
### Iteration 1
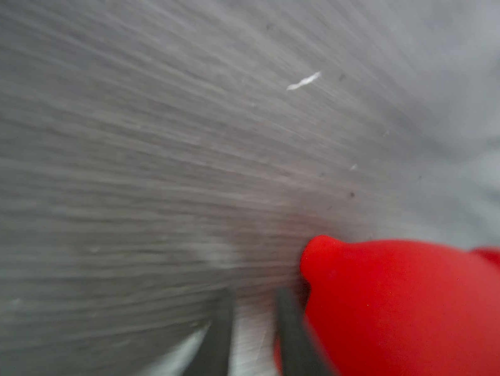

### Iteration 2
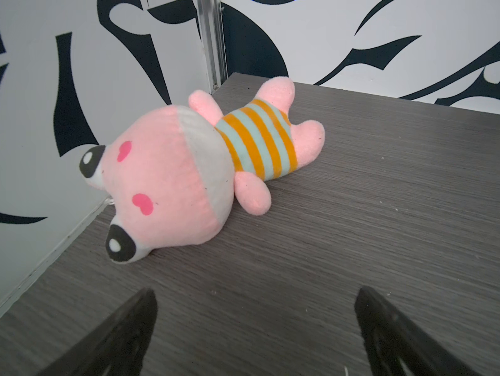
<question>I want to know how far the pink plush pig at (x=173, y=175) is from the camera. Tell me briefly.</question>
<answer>About 5.4 inches.</answer>
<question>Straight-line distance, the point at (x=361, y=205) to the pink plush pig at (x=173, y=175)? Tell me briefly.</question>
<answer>Looks like 7.2 inches.</answer>
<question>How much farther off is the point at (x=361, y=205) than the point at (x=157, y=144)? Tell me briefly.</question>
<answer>Just about 3.1 inches.</answer>
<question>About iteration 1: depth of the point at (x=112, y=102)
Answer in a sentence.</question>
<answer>I'd estimate 2.6 inches.</answer>
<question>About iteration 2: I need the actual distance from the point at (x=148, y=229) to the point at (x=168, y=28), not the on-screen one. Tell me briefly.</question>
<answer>Close to 12.0 inches.</answer>
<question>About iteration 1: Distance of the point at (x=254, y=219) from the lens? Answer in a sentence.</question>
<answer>It's 3.9 inches away.</answer>
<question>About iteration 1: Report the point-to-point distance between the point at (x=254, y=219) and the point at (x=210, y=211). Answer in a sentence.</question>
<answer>I get 0.9 inches.</answer>
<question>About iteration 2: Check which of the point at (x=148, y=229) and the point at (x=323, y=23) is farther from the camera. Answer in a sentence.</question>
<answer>The point at (x=323, y=23) sits farther back.</answer>
